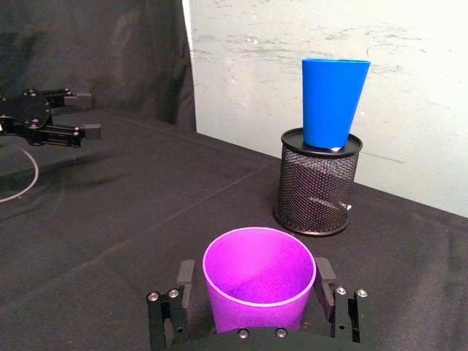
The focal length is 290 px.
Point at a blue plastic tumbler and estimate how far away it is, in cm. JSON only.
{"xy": [334, 102], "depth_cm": 26.3}
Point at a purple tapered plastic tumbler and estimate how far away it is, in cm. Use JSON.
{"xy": [259, 292], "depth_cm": 20.7}
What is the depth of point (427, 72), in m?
0.545
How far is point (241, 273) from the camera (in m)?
0.201
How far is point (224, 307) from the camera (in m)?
0.145
